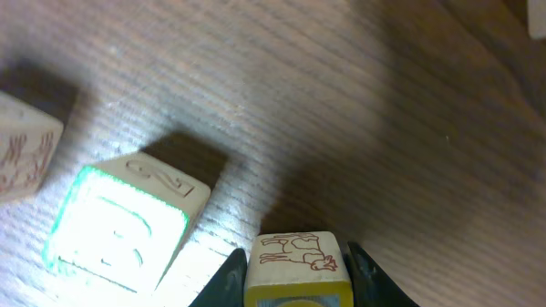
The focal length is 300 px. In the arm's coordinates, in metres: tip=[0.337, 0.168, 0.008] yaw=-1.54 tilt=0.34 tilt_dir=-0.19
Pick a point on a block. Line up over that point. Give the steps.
Block: pixel (298, 287)
Spot straight below the gripper: (288, 271)
Error right in the picture ≈ 0.002 m
Error up in the picture ≈ 0.002 m
Picture right, in the arm's axes = (cos(yaw), sin(yaw)) = (cos(-1.54), sin(-1.54)) = (0.031, -1.000)
Picture up, in the arm's axes = (-sin(yaw), cos(yaw)) = (1.000, 0.031)
Move = error right * picture right + error up * picture up = 0.002 * (0.031, -1.000) + 0.002 * (1.000, 0.031) = (0.002, -0.002) m
Goal = tip + move = (0.337, 0.168) + (0.002, -0.002) = (0.339, 0.166) m
Length of the move = sqrt(0.002^2 + (-0.002)^2) = 0.003 m
Lined up before moving (within 0.02 m)? 0.003 < 0.02, so yes
